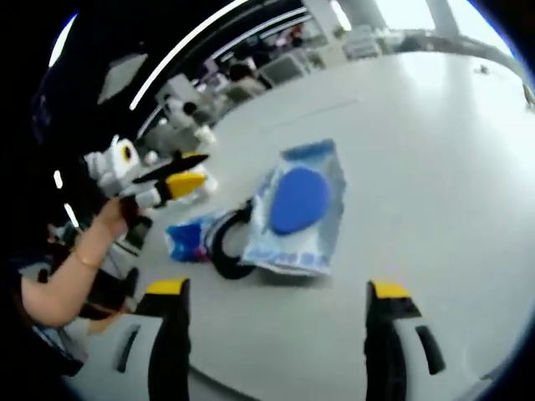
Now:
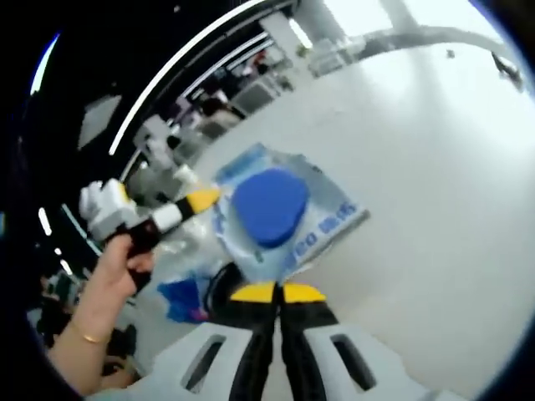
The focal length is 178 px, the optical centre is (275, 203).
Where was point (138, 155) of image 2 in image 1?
[158, 112]
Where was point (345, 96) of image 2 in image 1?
[366, 86]
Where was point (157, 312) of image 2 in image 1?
[162, 251]
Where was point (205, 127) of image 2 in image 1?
[230, 91]
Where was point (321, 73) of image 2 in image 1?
[355, 56]
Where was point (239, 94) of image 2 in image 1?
[268, 64]
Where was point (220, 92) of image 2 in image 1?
[249, 59]
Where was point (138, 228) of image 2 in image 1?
moved
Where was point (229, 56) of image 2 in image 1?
[265, 24]
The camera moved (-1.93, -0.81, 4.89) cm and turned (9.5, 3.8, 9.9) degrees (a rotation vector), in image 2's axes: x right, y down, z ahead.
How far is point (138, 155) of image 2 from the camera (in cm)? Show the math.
Same point in image 1: (158, 112)
Lens distortion: too large to triangulate
Depth: about 365.2 cm
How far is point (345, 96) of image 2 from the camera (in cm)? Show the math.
Same point in image 1: (366, 86)
Lens distortion: too large to triangulate
Depth: about 42.0 cm
